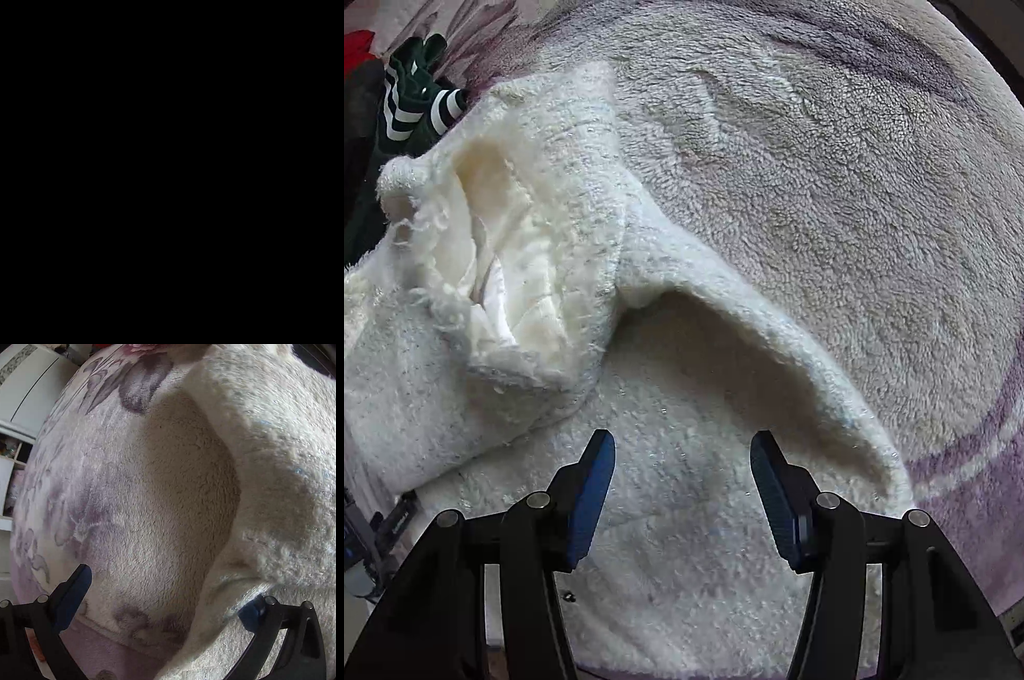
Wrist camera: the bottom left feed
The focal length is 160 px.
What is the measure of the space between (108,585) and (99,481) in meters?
0.12

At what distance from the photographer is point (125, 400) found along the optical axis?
0.21 meters

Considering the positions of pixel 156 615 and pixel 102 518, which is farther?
pixel 102 518

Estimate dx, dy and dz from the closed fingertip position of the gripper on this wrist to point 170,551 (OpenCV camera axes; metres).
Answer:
(0.014, -0.011, -0.002)

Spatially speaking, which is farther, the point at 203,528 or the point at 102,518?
the point at 102,518

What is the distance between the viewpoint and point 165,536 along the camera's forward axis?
130mm

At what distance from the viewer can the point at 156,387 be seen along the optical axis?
183mm

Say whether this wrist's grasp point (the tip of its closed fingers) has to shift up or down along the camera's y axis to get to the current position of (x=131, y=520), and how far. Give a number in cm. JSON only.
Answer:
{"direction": "up", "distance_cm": 3.4}

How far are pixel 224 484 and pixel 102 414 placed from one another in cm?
24.1

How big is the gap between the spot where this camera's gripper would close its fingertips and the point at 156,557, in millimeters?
5

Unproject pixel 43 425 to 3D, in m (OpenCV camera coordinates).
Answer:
(-0.516, -0.388, 0.455)

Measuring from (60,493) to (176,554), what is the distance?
230 mm

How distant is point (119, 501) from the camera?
16.1cm

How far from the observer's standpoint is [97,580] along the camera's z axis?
6.04 inches

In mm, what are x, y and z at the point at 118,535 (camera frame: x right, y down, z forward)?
(-49, 23, 153)

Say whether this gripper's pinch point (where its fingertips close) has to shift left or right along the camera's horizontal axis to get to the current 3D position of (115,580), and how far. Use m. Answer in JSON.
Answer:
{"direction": "left", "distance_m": 0.039}

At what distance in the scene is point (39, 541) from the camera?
0.796 feet

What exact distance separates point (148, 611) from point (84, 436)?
11.17 inches

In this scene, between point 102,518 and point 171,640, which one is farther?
point 102,518

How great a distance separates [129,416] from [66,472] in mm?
146

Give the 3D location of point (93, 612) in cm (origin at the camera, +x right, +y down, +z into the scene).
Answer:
(-8.6, 11.9, 14.8)

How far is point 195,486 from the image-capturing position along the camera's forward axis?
128 millimetres

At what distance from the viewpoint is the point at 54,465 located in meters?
0.27

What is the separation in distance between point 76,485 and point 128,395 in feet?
0.55

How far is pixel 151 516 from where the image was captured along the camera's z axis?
0.14 m
